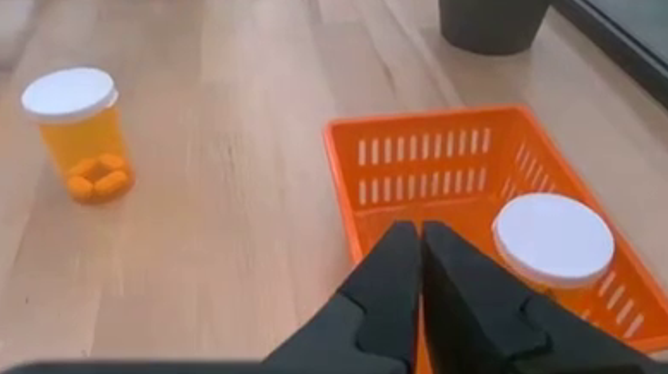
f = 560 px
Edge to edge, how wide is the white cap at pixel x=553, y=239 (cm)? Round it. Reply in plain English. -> To grasp the white cap at pixel x=553, y=239, the gripper must open about 4 cm.
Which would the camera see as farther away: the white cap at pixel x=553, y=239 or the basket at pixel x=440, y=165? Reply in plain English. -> Of the white cap at pixel x=553, y=239 and the basket at pixel x=440, y=165, the one with the larger depth is the basket.
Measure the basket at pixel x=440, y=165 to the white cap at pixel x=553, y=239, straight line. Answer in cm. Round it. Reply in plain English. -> As the crow flies, the basket at pixel x=440, y=165 to the white cap at pixel x=553, y=239 is 10 cm.
